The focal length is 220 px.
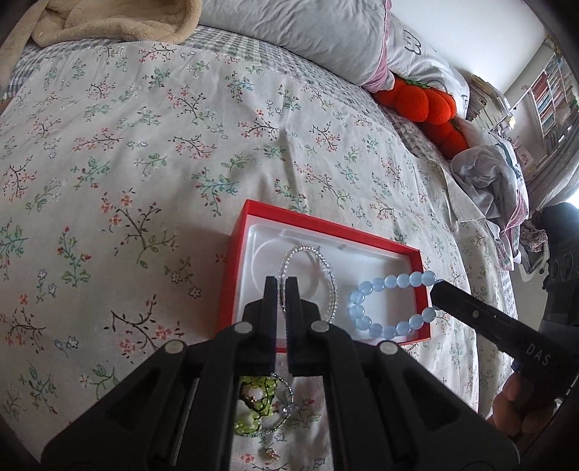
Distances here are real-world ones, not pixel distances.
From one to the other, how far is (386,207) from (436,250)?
0.451ft

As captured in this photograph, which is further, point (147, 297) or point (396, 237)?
point (396, 237)

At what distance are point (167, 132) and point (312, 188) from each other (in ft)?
0.609

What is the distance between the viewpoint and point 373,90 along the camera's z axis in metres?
0.577

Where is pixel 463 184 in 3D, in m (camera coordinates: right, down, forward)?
(0.569, -0.135, 0.509)

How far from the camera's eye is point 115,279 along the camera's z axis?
12.5 centimetres

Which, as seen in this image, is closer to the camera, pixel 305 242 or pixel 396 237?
pixel 305 242

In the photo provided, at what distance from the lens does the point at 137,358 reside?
0.355 feet

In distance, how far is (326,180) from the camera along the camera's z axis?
274 millimetres

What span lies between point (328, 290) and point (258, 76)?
31.9 cm

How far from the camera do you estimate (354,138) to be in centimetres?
35.2

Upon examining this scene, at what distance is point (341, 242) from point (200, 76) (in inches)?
11.66

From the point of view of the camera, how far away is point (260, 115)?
28.5cm

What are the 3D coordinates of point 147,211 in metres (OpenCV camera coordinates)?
(-0.111, -0.014, 0.163)

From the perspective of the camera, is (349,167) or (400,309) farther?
(349,167)

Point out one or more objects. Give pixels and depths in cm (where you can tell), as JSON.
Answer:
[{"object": "crystal bangle", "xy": [328, 266]}, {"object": "blue bead bracelet", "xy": [390, 305]}, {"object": "red box", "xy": [328, 232], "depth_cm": 17.1}]

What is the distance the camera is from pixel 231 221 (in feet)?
0.620

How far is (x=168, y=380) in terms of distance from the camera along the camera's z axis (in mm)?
49
